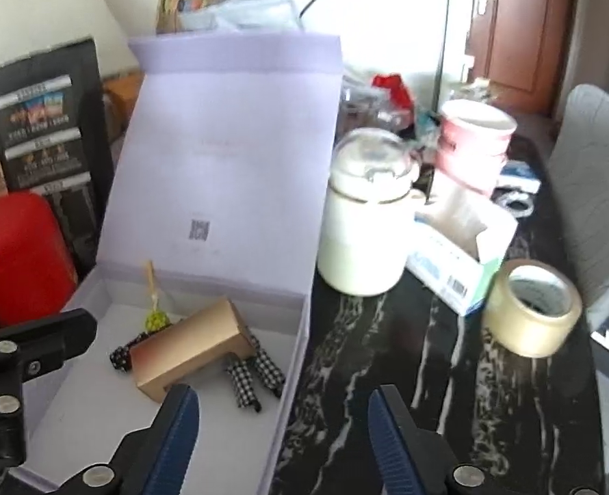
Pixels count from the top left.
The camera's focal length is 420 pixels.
[request] Relative to the surface at column 486, row 465, how far back does the surface at column 81, row 137 sit in millimetres? Format: JSON
[reply] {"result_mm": 73}
[request] whats closer to the camera the surface at column 53, row 440 or the surface at column 145, row 221
Format: JSON
[reply] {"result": "surface at column 53, row 440"}
[request] How far away does the surface at column 563, row 379 sit from the point where this was shot in millimetres? Format: JSON
[reply] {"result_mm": 358}
[request] please estimate depth for the surface at column 175, row 158
[millimetres] Format: JSON
[reply] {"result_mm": 403}
[request] Distance of the surface at column 577, row 19 from the lens in millimetres? Format: JSON
[reply] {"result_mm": 2527}
[request] dist the surface at column 53, row 440 to the surface at column 577, row 19 in millimetres? Format: JSON
[reply] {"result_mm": 3910}
[request] The surface at column 486, row 465 is how far from the surface at column 175, row 158 in millimetres? Format: JSON
[reply] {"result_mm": 405}
[request] What is the Euclidean distance between the surface at column 563, row 379 and the surface at column 145, row 221 in millimetres? Format: JSON
[reply] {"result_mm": 453}
